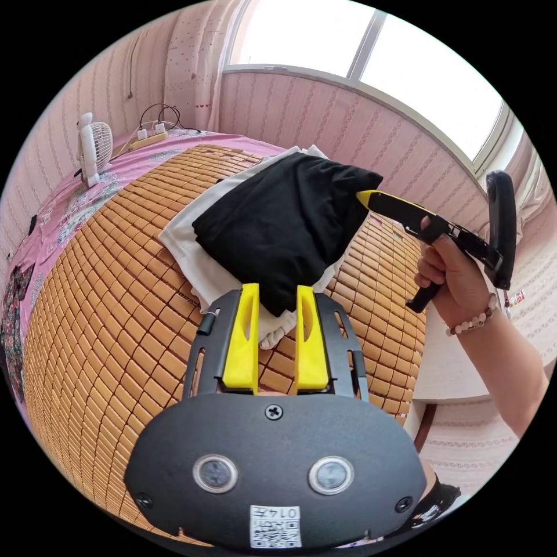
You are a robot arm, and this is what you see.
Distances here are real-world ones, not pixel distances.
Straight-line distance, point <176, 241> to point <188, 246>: 3.0 cm.
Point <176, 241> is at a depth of 23.1 cm.
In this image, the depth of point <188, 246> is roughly 22.8 cm.
